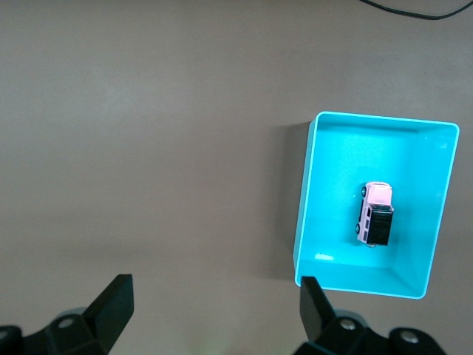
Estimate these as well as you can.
Which half of the picture (right or left) would you mask so that the part of the turquoise bin located at (x=353, y=149) disappears? Format: JSON Answer: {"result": "right"}
If the arm reached for the image centre instead of the turquoise bin located at (x=353, y=149), which way would it need to shift to reach the turquoise bin located at (x=353, y=149), right or left? Format: JSON Answer: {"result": "right"}
Suppose I mirror this picture across its horizontal axis. Would the toy then appear on the right or left? Format: JSON Answer: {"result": "right"}
On which side should I place a label so it stays clear of the toy, left or right? Format: JSON Answer: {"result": "left"}
